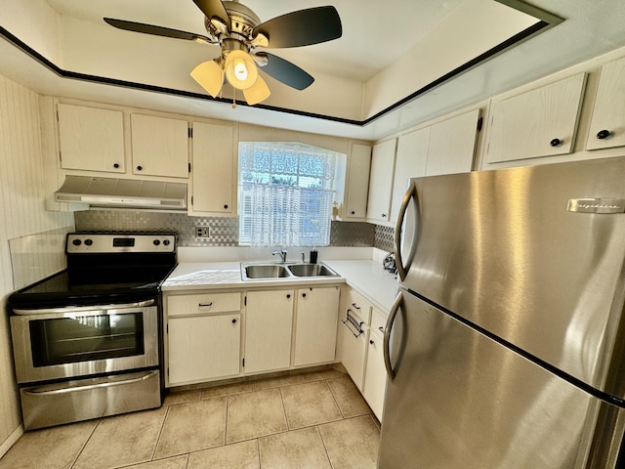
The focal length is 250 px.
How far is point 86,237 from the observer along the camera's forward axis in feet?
6.79

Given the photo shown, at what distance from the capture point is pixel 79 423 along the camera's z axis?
5.66ft

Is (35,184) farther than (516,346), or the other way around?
(35,184)

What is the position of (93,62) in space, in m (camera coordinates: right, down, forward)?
(-1.34, -1.05, 1.55)

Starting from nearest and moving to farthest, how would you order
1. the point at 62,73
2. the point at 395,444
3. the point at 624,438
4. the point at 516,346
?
1. the point at 624,438
2. the point at 516,346
3. the point at 395,444
4. the point at 62,73

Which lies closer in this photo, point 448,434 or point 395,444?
point 448,434

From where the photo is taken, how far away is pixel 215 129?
7.02 feet

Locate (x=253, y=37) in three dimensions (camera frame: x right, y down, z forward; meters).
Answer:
(-0.25, -0.83, 1.07)

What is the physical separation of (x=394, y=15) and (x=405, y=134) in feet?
2.72

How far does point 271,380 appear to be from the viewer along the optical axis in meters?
2.24

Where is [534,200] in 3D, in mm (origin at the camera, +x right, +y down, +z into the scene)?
(612, -93, 698)

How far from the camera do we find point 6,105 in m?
1.47

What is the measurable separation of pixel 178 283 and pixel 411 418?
1.66 m

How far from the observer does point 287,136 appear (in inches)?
91.9

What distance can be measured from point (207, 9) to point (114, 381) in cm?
223

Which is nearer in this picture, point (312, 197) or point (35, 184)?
point (35, 184)

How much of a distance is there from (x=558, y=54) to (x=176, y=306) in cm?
247

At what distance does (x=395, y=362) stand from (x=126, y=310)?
1717 millimetres

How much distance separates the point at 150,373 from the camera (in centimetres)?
181

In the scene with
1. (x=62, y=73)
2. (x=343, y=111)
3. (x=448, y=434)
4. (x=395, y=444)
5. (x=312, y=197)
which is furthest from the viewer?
(x=312, y=197)

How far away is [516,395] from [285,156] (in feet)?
7.53

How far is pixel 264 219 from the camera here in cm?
251

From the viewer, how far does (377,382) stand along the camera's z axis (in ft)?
5.65
